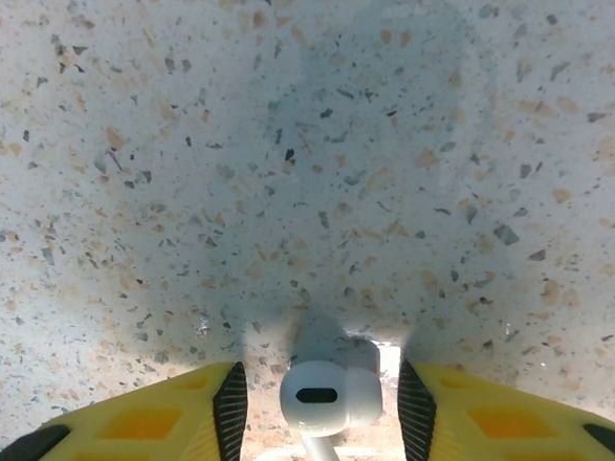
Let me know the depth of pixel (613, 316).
Roughly 3.2 inches
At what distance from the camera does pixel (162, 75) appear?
Roughly 3.1 inches
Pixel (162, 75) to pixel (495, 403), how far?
Roughly 3.3 inches
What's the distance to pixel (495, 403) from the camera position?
Roughly 2.7 inches
